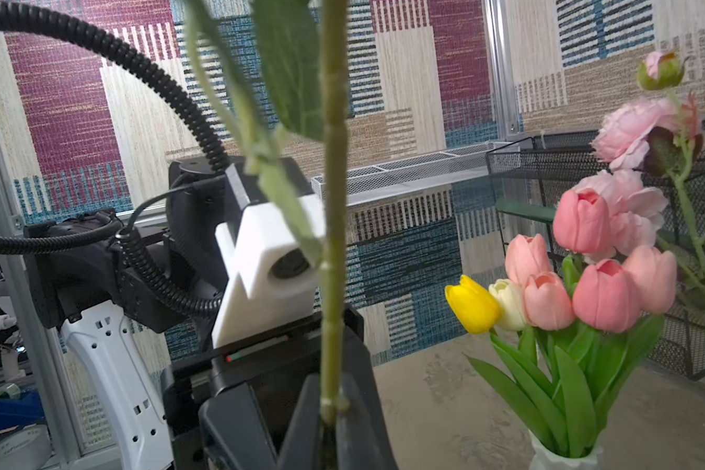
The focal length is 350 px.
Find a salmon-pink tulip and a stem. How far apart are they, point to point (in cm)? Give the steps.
Salmon-pink tulip: at (604, 299), depth ≈ 24.1 cm
Stem: at (333, 365), depth ≈ 7.7 cm
Difference across the image ≈ 19.1 cm
Depth difference = 24.1 - 7.7 = 16.4 cm
Total distance = √(difference across the image² + depth difference²) = √(19.1² + 16.4²) = 25.2 cm
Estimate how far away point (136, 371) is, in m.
0.411
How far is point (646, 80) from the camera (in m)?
0.294
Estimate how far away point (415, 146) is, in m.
0.808
